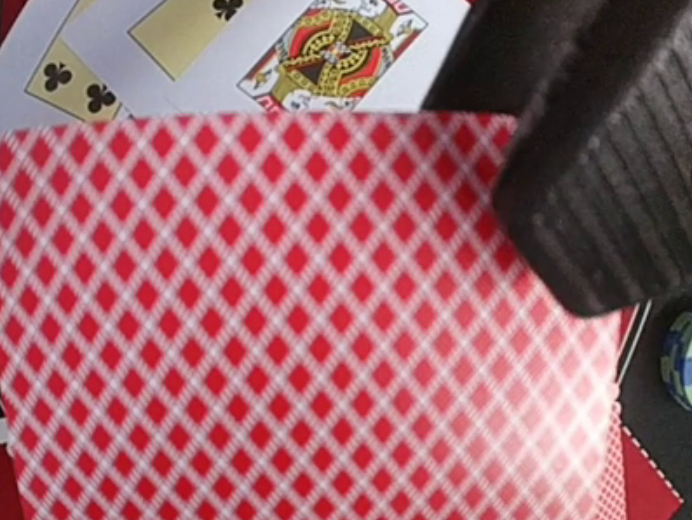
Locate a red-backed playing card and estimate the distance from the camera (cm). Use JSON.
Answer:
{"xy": [278, 424], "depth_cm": 5.3}

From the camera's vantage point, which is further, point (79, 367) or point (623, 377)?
point (623, 377)

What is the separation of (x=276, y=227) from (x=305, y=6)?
0.144m

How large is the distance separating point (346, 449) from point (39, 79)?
16.2 centimetres

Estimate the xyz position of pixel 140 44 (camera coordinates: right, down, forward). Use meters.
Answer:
(-0.062, -0.067, 0.166)

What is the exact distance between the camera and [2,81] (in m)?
0.159

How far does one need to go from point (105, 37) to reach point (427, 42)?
100mm

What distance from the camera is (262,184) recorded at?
51mm

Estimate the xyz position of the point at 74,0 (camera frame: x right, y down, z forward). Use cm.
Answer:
(-8.4, -8.4, 16.1)

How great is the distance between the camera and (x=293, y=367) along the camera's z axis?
0.053 metres

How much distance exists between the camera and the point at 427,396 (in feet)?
0.178

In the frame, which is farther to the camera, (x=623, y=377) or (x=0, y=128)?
(x=623, y=377)

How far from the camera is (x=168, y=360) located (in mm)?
51

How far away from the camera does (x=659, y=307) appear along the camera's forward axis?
200 millimetres

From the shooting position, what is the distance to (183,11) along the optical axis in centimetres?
16.7

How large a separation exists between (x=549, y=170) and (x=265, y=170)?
0.94 inches

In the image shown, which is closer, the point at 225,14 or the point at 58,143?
the point at 58,143

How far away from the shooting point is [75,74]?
6.41 inches
